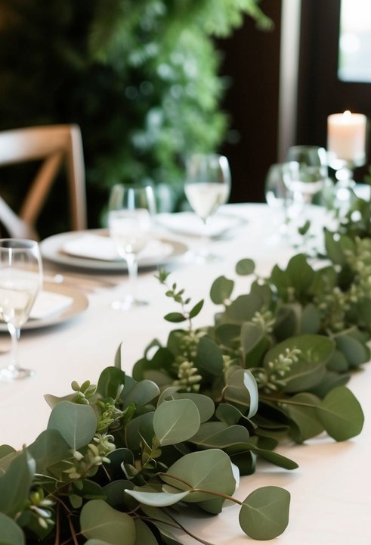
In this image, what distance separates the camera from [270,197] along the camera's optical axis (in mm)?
2273

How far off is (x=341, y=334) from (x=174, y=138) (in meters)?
2.54

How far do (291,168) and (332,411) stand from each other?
1.03 meters

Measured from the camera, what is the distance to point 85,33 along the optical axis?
380 centimetres

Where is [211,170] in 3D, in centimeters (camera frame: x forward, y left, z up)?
(205, -5, 20)

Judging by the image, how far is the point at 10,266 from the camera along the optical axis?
1420 mm

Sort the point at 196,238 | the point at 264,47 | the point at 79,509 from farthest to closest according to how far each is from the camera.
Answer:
the point at 264,47 > the point at 196,238 > the point at 79,509

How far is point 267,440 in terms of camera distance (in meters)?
1.19

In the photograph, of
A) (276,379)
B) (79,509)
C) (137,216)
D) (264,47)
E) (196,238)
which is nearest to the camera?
(79,509)

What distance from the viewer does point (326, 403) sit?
1.22m

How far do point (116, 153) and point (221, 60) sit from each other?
97 cm

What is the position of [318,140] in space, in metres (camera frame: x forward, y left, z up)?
(4.79, -0.62, 0.61)

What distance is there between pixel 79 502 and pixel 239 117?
12.7 feet

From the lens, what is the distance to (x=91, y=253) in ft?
6.69

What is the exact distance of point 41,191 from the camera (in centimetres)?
281

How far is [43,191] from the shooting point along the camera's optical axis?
2.81 meters

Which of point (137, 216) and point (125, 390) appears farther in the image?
point (137, 216)

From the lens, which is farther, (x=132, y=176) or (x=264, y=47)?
(x=264, y=47)

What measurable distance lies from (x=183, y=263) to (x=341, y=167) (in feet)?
1.75

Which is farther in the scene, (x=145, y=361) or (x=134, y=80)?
(x=134, y=80)

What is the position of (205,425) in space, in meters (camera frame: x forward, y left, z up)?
(1.07, -0.02, -0.16)

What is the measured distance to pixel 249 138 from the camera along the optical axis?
15.3 feet

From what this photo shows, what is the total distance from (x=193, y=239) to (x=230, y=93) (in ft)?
8.19
